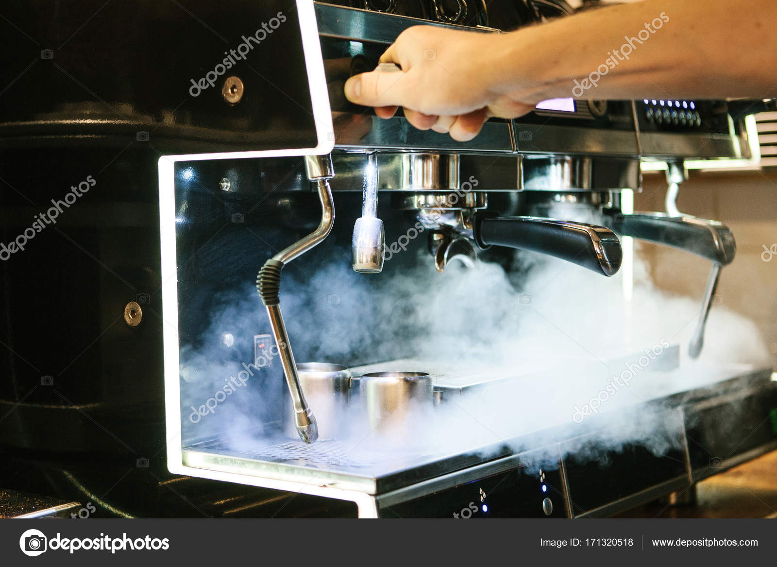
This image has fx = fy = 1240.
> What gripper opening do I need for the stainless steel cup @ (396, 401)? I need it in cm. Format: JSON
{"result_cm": 6.3}
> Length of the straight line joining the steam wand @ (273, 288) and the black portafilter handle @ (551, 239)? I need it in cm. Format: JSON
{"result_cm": 29.7}
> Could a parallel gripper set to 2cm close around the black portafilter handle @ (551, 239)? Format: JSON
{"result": false}
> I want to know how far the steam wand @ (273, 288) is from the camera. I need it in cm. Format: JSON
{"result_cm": 100.9}
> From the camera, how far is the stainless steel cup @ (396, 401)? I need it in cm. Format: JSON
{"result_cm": 108.1}
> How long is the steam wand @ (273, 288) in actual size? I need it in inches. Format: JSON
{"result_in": 9.2}
